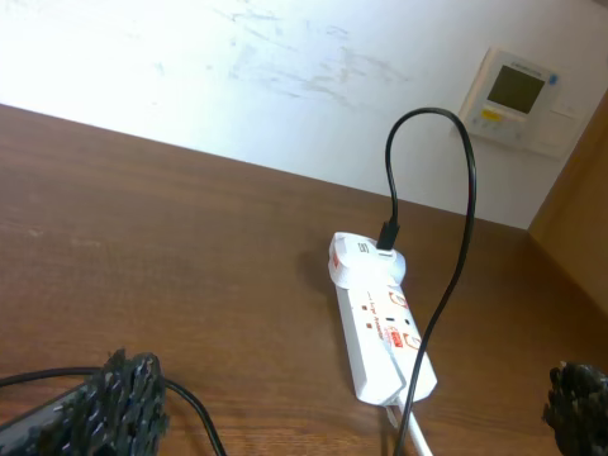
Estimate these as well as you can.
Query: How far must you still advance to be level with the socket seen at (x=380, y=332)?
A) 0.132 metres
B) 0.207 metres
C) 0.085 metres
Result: B
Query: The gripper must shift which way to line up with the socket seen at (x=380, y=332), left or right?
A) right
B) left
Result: A
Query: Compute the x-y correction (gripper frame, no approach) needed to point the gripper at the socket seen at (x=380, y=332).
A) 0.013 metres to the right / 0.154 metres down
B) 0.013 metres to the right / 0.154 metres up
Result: A
